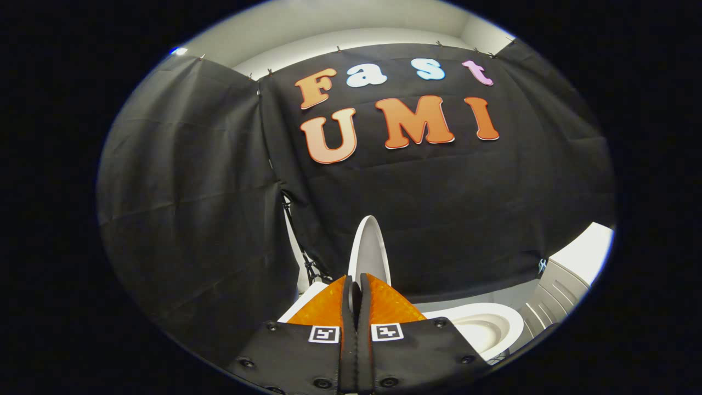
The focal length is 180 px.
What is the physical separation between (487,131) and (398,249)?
99.2cm

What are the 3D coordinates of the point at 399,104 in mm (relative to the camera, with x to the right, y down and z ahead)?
(237, -641, 836)

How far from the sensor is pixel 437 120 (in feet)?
2.650

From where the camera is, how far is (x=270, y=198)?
1074mm

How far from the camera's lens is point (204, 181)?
0.614 m

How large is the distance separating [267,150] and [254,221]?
575 mm

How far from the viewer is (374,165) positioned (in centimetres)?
98.5

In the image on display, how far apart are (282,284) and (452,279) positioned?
117.2cm

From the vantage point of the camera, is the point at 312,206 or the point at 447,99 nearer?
the point at 447,99

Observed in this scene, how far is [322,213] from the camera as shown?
123.1 cm

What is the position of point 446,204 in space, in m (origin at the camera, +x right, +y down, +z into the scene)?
(0.499, -0.003, 0.923)

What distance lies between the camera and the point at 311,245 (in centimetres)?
135.2

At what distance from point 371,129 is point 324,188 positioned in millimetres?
514

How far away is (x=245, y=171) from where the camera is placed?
895 millimetres

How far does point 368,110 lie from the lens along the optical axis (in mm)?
898

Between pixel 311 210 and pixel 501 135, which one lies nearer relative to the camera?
pixel 501 135
